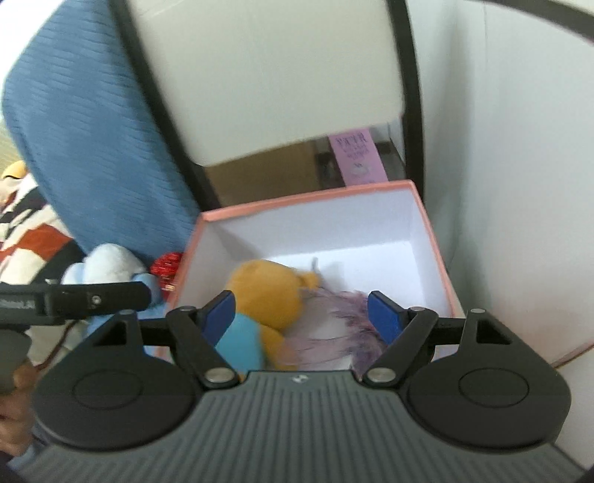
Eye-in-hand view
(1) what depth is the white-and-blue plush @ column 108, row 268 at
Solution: 40.1 cm
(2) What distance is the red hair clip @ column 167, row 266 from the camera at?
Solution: 42.9 cm
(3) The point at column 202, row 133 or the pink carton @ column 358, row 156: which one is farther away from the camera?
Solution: the pink carton @ column 358, row 156
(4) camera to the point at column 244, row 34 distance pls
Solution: 25.2 cm
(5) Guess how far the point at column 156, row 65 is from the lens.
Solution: 26.2 cm
